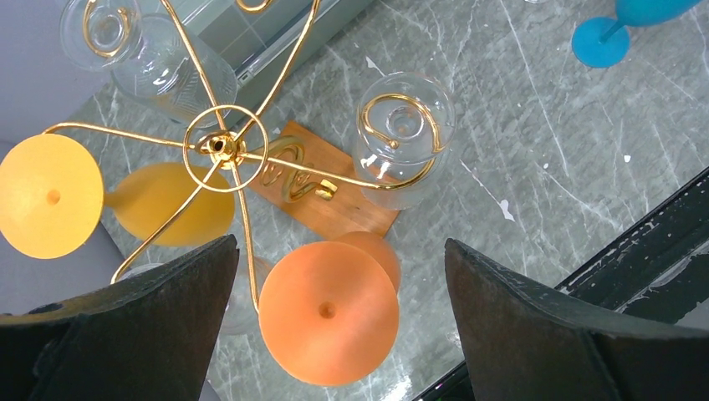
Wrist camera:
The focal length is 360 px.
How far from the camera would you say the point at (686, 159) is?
18.9 inches.
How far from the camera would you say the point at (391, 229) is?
20.7 inches.
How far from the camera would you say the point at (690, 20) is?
19.5 inches.
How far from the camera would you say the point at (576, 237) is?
19.4 inches.
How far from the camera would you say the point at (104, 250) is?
23.0 inches.
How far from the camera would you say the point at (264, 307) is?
7.6 inches.
